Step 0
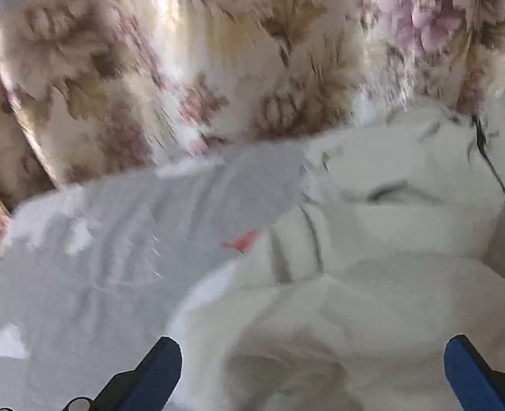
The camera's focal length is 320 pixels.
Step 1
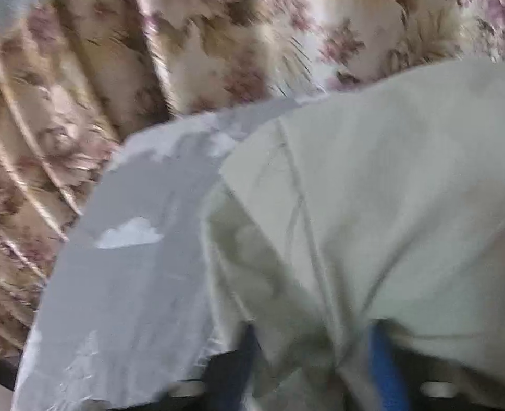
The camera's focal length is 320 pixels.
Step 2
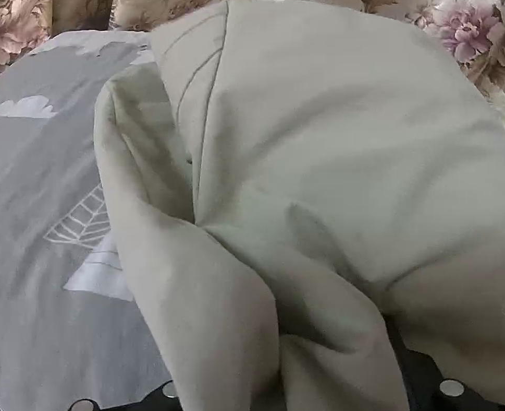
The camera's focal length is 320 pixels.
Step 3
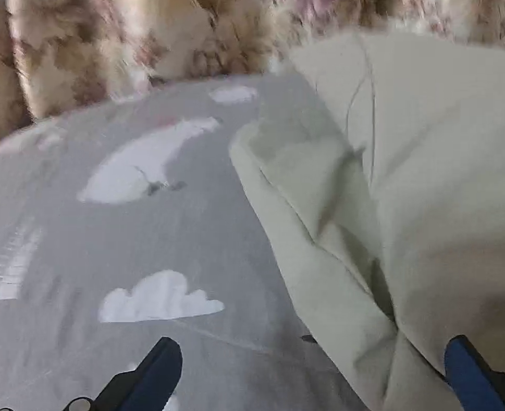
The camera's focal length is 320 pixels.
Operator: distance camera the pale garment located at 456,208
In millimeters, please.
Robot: 116
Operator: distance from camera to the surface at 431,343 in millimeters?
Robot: 99
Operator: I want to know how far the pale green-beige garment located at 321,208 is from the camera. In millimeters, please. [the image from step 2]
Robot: 114
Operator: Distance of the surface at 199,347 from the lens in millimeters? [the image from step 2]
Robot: 75
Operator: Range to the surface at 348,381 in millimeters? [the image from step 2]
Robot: 72
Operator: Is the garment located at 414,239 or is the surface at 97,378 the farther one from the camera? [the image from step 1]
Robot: surface at 97,378
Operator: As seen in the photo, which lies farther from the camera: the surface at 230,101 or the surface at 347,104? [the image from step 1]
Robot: surface at 230,101
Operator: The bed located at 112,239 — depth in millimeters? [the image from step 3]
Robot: 220
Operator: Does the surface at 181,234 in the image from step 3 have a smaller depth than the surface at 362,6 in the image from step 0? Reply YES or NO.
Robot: YES
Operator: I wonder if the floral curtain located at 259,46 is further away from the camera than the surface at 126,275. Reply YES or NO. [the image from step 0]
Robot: YES
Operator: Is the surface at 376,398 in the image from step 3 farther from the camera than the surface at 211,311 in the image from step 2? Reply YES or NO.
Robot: YES
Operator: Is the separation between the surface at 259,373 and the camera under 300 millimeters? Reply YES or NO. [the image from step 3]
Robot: YES
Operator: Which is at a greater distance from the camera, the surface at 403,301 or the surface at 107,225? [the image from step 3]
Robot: surface at 107,225
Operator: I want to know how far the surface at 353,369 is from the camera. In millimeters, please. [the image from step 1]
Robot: 107
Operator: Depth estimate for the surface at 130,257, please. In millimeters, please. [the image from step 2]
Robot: 103
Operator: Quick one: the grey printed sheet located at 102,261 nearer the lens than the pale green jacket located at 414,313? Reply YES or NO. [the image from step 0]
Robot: NO
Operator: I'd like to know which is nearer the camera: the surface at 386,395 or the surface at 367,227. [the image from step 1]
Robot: surface at 386,395
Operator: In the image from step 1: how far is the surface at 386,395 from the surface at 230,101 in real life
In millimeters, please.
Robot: 471
